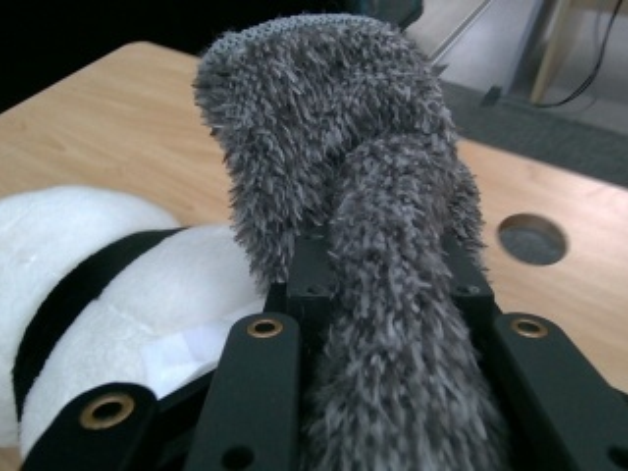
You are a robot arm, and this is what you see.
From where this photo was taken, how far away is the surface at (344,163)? 0.104 m
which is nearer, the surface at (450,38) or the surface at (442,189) the surface at (442,189)
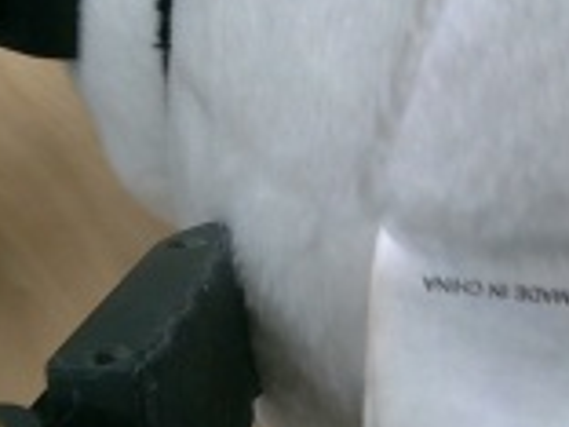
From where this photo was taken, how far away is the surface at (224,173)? 0.098 m
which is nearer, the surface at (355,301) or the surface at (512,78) the surface at (512,78)
